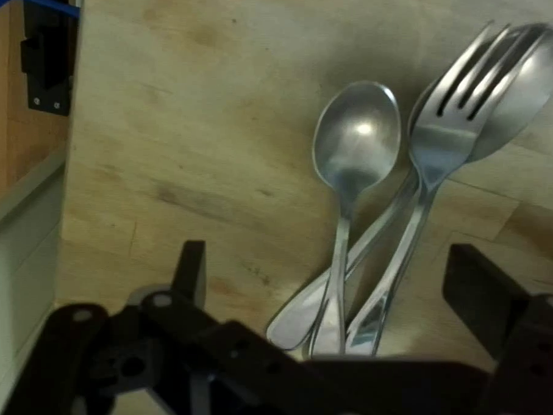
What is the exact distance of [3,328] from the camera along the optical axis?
0.618 meters

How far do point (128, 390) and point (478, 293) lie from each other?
0.350 ft

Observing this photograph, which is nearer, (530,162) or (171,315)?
(171,315)

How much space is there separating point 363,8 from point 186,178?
0.337ft

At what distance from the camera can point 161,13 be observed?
17.2 centimetres

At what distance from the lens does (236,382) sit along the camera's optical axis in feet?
0.267

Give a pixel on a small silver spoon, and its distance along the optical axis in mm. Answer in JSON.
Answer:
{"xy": [358, 135], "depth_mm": 181}

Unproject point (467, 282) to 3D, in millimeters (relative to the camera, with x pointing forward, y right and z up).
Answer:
(150, 61, -24)

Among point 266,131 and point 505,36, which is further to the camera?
point 266,131

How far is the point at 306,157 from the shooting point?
7.91 inches

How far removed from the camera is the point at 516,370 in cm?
8.7

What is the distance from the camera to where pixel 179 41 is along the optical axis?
17.8 centimetres

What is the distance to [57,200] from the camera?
90.6cm

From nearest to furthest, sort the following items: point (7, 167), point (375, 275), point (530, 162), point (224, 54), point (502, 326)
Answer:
point (502, 326), point (224, 54), point (530, 162), point (375, 275), point (7, 167)

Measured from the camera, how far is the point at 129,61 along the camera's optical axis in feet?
0.595

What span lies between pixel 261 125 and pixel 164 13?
0.193 feet

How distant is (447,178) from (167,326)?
5.86 inches

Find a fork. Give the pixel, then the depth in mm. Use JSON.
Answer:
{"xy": [440, 137], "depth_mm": 187}

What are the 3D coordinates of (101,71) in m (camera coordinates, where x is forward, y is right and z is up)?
(0.184, -0.074, 0.057)

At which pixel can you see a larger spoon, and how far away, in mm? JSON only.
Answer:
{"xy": [535, 73], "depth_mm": 164}
